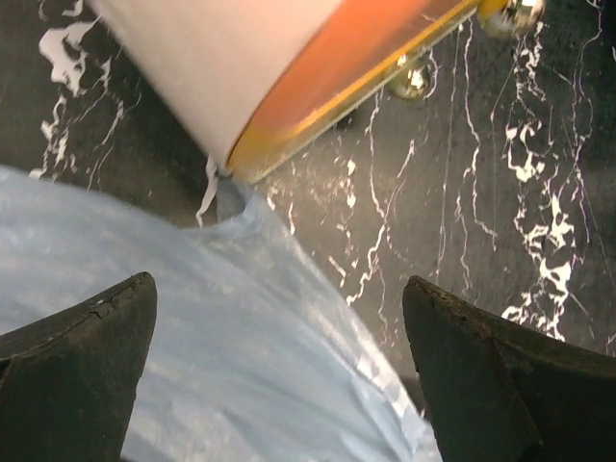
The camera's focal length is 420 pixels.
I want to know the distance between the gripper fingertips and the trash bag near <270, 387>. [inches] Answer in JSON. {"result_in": 3.8}
